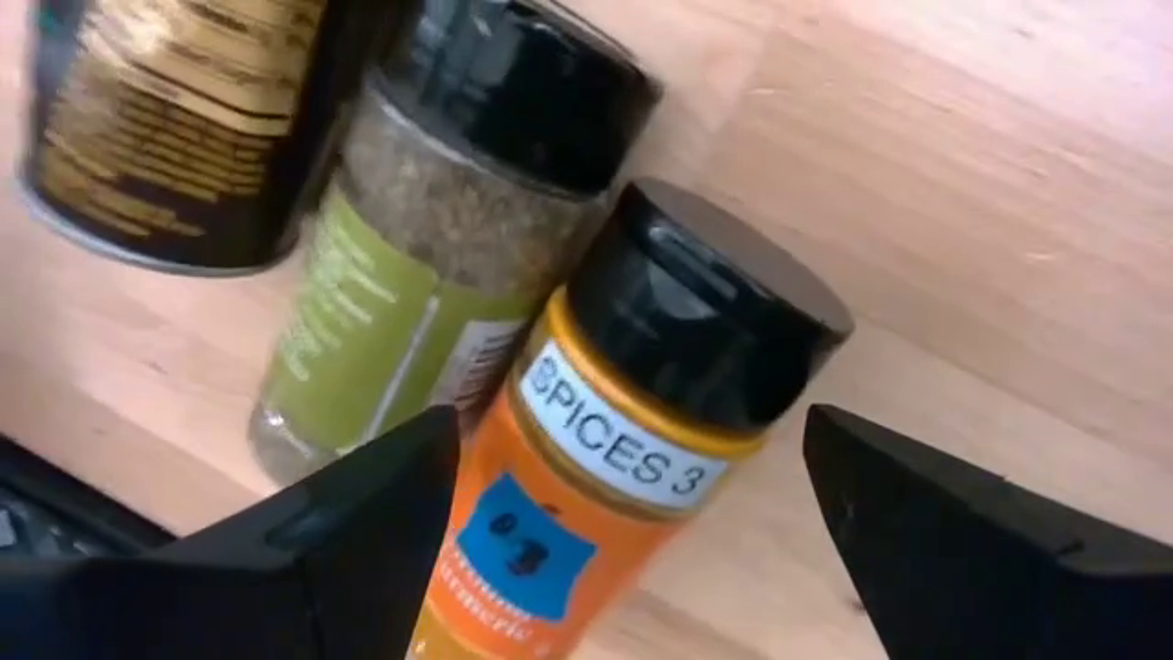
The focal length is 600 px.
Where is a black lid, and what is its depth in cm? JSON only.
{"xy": [515, 83], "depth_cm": 8.6}
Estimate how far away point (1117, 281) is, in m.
0.110
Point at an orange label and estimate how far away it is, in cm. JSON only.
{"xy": [543, 552], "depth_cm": 10.9}
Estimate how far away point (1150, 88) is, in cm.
9.8
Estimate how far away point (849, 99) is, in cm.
11.0
